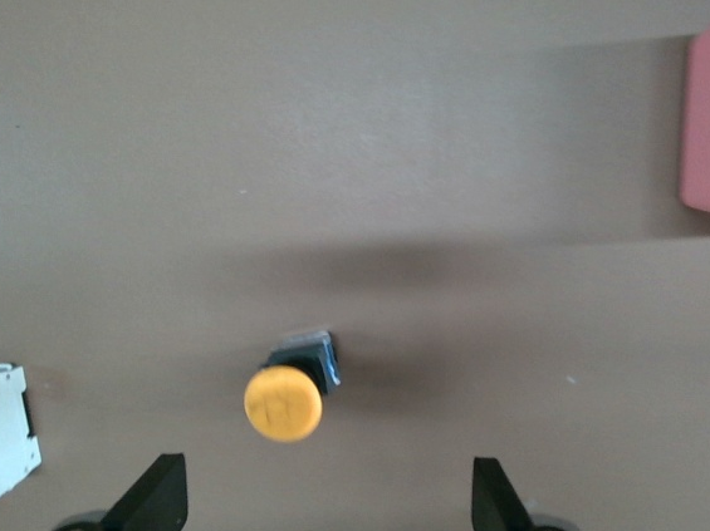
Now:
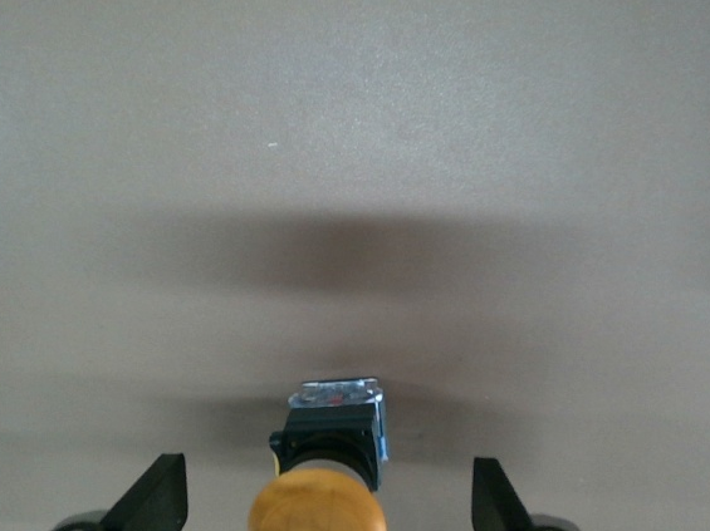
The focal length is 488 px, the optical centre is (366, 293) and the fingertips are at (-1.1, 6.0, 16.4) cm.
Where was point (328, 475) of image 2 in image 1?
[288, 372]
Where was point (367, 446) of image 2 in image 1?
[317, 365]
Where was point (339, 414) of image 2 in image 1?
[300, 350]
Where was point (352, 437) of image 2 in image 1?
[307, 361]
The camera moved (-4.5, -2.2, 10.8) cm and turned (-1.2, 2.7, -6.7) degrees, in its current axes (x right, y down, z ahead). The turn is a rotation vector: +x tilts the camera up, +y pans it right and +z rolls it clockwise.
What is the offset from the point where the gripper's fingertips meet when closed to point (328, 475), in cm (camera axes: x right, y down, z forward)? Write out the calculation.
Match in image 1: (288, 372)
Lens distortion: small
Corrected for the turn = (288, 372) rotated by (1.2, -2.7, 6.7) degrees = (256, 351)
Disparity in y = 351 - 475 = -124 px
Pixels from centre = 351 - 293 = 58 px
Depth = (focal length * move down - pixels from centre * move ahead) / disparity = (488 * (-2.2) - 58 * 10.8) / (-124) = (-1073.6 - 626.4) / (-124) = -1700 / (-124) = 13.7 cm
Right of the camera = (x - centre x) * depth / focal length = (328 - 366) * 13.7 / 488 = -1.1 cm
Down from the camera = (y - centre y) * depth / focal length = (475 - 293) * 13.7 / 488 = 5.1 cm
From the fingertips = (right, down, depth) - fingertips = (-1.1, 5.1, 13.7) - (-1.1, 6.0, 16.4) = (0.0, -0.9, -2.7) cm
Between the fingers? maybe
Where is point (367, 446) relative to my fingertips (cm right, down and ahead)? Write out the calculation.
Match in image 1: (317, 365)
Lens distortion: small
Corrected for the turn = (317, 365) rotated by (1.2, -2.7, 6.7) degrees = (286, 347)
Disparity in y = 347 - 446 = -99 px
Pixels from centre = 347 - 293 = 54 px
Depth = (focal length * move down - pixels from centre * move ahead) / disparity = (488 * (-2.2) - 54 * 10.8) / (-99) = (-1073.6 - 583.2) / (-99) = -1656.8 / (-99) = 16.7 cm
Right of the camera = (x - centre x) * depth / focal length = (367 - 366) * 16.7 / 488 = 0.0 cm
Down from the camera = (y - centre y) * depth / focal length = (446 - 293) * 16.7 / 488 = 5.2 cm
From the fingertips = (right, down, depth) - fingertips = (0.0, 5.2, 16.7) - (-1.1, 6.0, 16.4) = (1.1, -0.8, 0.3) cm
Between the fingers? yes
